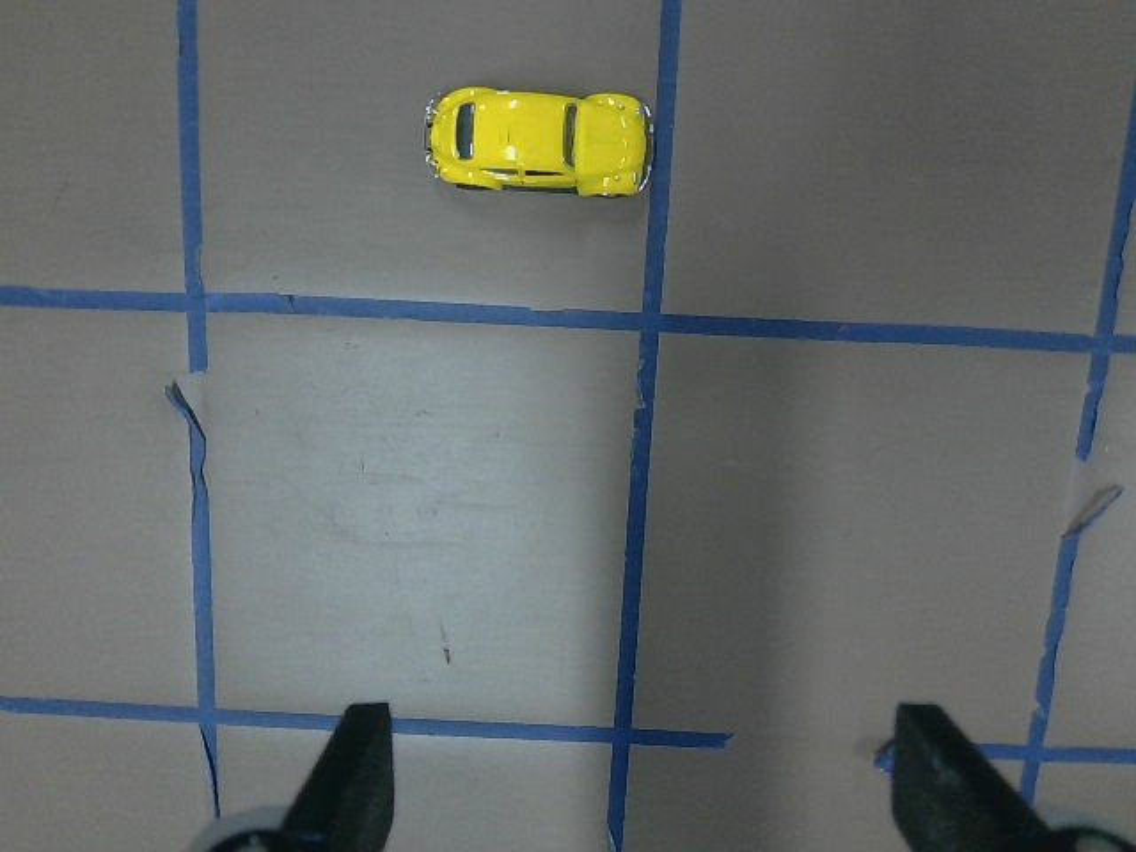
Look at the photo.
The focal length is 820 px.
Prompt: To pick up the car, how wide is it across? No need to be exact. Answer in a sentence.
Response: From the image, the width of the car is estimated at 4 cm.

Prompt: What does the car measure lengthwise? No need to be exact. Answer in a sentence.
Response: From one end to the other, the car is roughly 11 cm.

